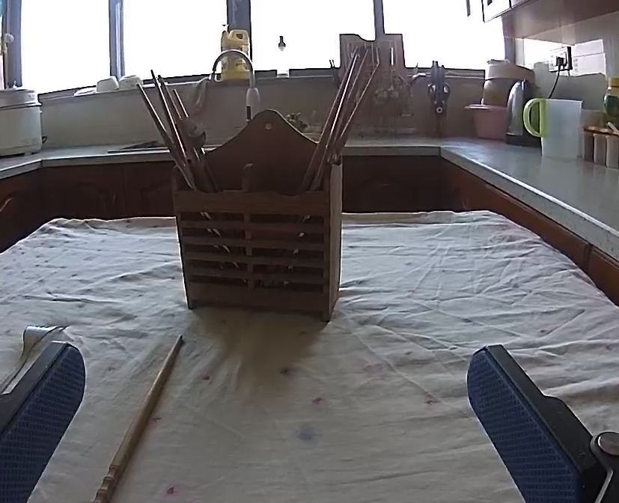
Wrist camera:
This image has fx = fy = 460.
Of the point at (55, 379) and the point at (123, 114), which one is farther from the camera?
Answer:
point at (123, 114)
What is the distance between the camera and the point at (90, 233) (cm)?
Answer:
69.3
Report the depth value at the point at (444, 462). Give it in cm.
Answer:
23.6
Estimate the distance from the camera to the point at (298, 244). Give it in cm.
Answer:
40.1
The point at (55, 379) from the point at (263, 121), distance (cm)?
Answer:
38.9
